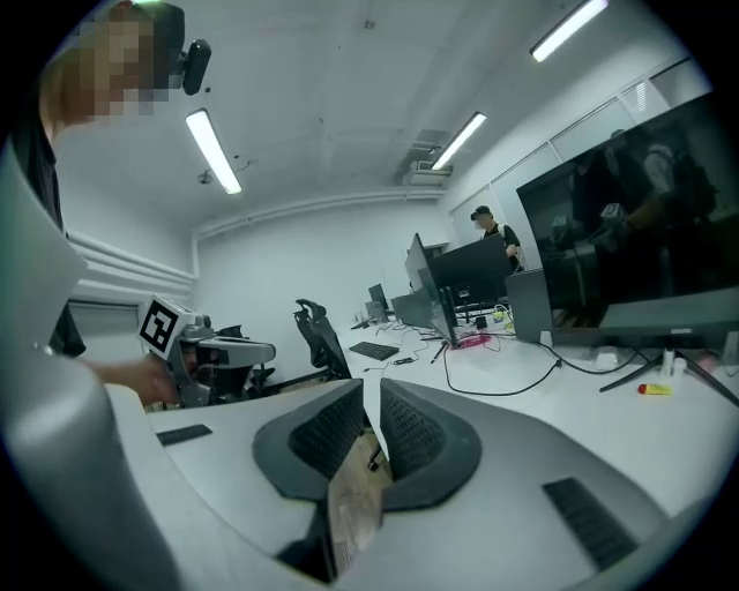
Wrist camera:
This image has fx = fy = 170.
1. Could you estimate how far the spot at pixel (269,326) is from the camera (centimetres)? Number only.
250.3
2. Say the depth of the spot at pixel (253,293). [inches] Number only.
97.5
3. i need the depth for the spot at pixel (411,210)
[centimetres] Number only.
352.4
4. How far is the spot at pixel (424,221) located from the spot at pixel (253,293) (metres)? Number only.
3.612
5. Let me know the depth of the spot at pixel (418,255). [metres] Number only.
0.571
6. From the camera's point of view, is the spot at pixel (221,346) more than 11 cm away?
yep
